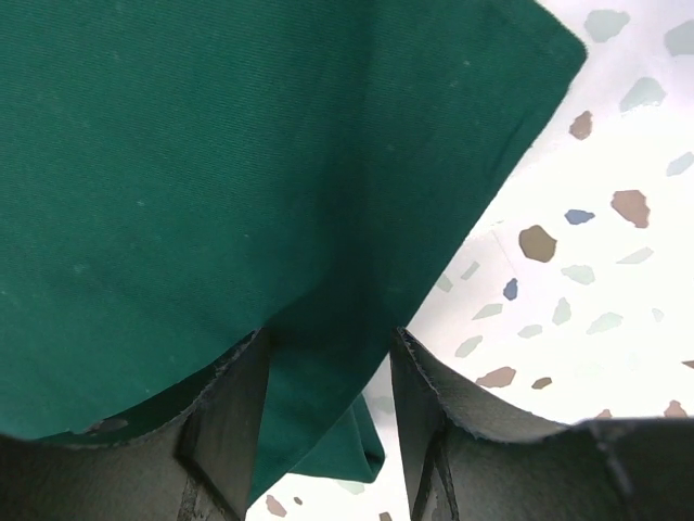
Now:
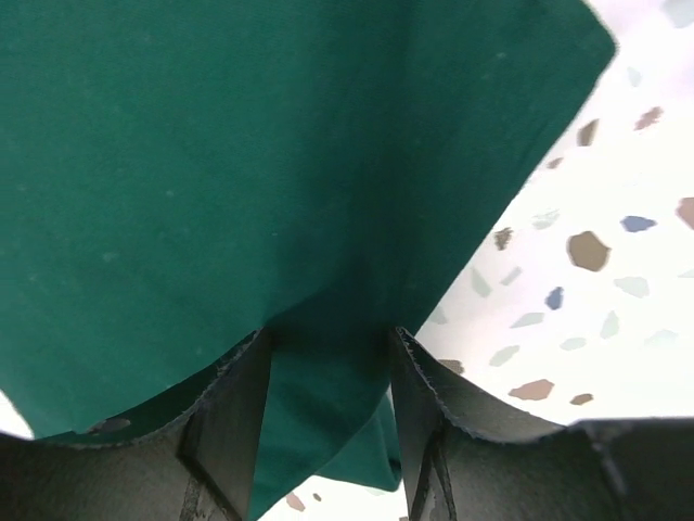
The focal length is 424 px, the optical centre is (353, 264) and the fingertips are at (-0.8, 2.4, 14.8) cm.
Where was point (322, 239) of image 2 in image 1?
[291, 241]
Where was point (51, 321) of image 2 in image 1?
[22, 337]
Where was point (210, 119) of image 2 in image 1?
[180, 131]
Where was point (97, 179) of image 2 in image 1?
[67, 192]
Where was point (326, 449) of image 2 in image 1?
[305, 443]
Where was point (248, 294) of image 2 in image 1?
[222, 298]
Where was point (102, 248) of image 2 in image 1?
[73, 259]
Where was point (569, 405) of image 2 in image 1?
[531, 389]
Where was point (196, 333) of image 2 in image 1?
[167, 342]
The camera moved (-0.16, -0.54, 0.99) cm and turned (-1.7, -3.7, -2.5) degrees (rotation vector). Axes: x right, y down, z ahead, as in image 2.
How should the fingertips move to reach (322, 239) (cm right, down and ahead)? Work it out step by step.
Same point in image 1: (291, 241)
Lens distortion: small
Corrected for the turn = (291, 241) rotated by (1.7, 3.7, 2.5) degrees = (320, 226)
Shift in y = 226 − 239 = -13 px
Pixels from centre = 226 − 264 = -38 px
Depth = (focal length × move down − pixels from centre × move ahead) ÷ shift = (424 × (-0.54) − (-38) × 0.99) ÷ (-13) = (-228.96 − (-37.62)) ÷ (-13) = -191.34 ÷ (-13) = 14.7 cm
Right of the camera = (x − centre x) × depth ÷ focal length = (322 − 353) × 14.7 ÷ 424 = -1.1 cm
Down from the camera = (y − centre y) × depth ÷ focal length = (239 − 264) × 14.7 ÷ 424 = -0.9 cm
From the fingertips = (right, down, depth) − fingertips = (-1.1, -0.9, 14.7) − (-0.8, 2.4, 14.8) = (-0.3, -3.3, -0.1) cm
Between the fingers? no
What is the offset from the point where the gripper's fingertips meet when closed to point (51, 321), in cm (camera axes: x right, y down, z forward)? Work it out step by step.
Same point in image 1: (22, 337)
Lens distortion: small, but the shift is too small to rely on once the turn is undone
Depth ≈ 19.2 cm
Right of the camera ≈ -13.9 cm
Down from the camera ≈ 2.7 cm
From the fingertips = (right, down, depth) − fingertips = (-13.9, 2.7, 19.2) − (-0.8, 2.4, 14.8) = (-13.1, 0.3, 4.4) cm
Between the fingers? no
